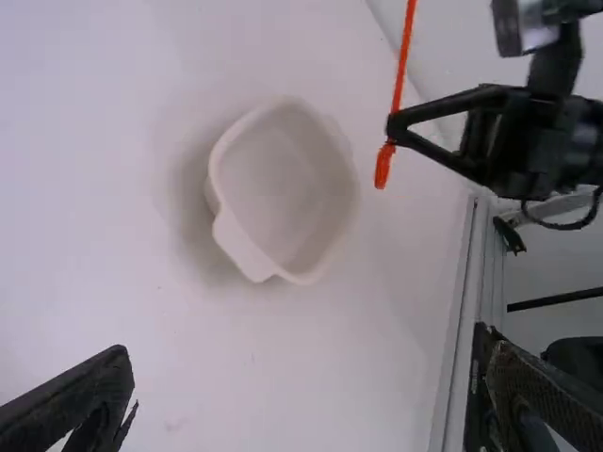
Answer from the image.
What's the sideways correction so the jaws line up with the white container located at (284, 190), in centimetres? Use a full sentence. The sideways correction needed to align the end effector with the white container located at (284, 190) is 2.7 centimetres to the left.
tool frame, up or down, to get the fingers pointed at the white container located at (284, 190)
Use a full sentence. To aim directly at the white container located at (284, 190), the end effector must shift, in its own frame, down.
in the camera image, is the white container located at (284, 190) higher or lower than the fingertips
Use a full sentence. The white container located at (284, 190) is higher in the camera image.
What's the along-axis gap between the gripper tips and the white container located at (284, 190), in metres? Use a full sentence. Along the gripper's pointing direction, the white container located at (284, 190) lies ahead of the fingertips by 0.289 metres.
